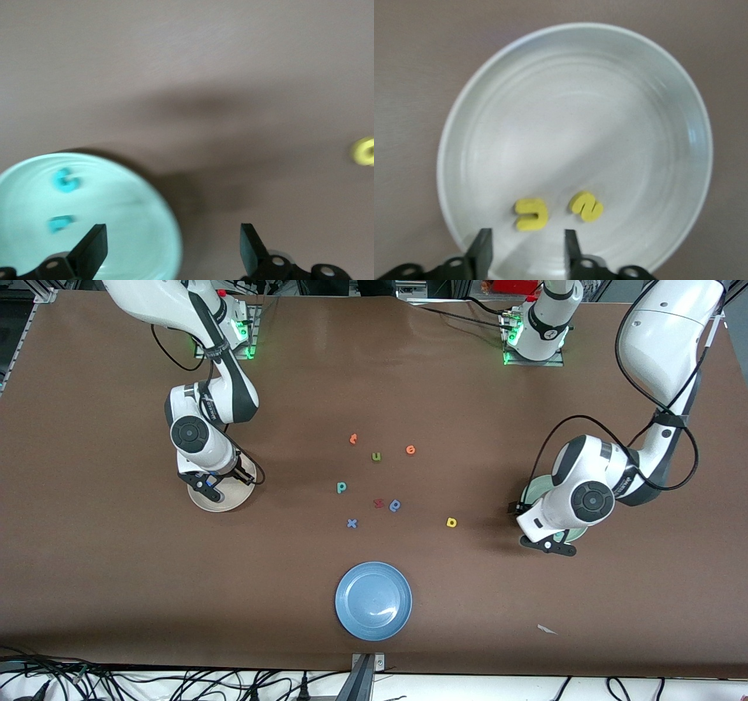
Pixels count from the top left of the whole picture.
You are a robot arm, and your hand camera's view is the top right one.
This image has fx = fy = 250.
The forward offset of the beige plate at [595, 95] from the gripper's fingertips along the tool axis is 2.8cm.
Lining the jaws up with the beige plate at [595, 95] requires a translation of 4.7cm right and 10.0cm up.
